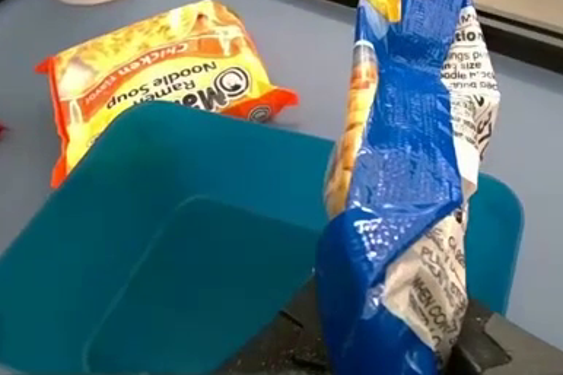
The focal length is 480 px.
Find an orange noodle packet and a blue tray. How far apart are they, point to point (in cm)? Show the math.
Orange noodle packet: pixel (181, 59), depth ≈ 29.1 cm
Blue tray: pixel (155, 264), depth ≈ 24.8 cm
Gap in the image plane ≈ 12.0 cm
Depth gap = 29.1 − 24.8 = 4.3 cm
Straight-line distance = √(gap in the image plane² + depth gap²) = √(12.0² + 4.3²) = 12.7 cm
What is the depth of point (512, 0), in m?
1.727
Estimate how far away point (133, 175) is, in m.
0.223
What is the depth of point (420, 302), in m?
0.065
